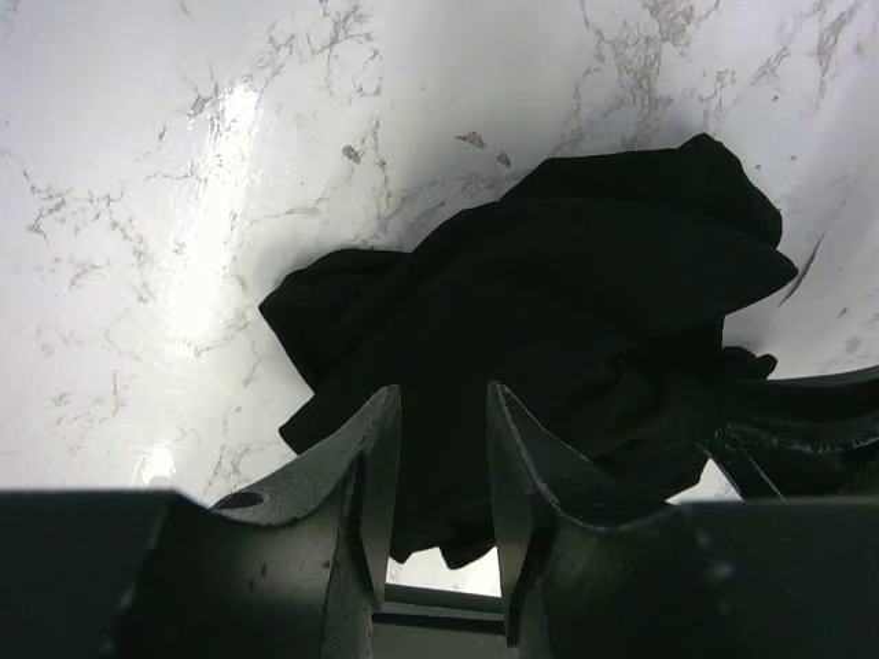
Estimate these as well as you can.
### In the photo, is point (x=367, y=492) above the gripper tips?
No.

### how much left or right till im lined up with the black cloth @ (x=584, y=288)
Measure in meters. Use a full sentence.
The side offset from the fingertips to the black cloth @ (x=584, y=288) works out to 0.067 meters right.

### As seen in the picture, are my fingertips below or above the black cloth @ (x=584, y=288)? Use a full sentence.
The fingertips appear below the black cloth @ (x=584, y=288) in the picture.

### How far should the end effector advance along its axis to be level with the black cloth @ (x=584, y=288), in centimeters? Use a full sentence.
Moving straight along its axis, the tool tip reaches the level of the black cloth @ (x=584, y=288) after 9.9 centimeters.

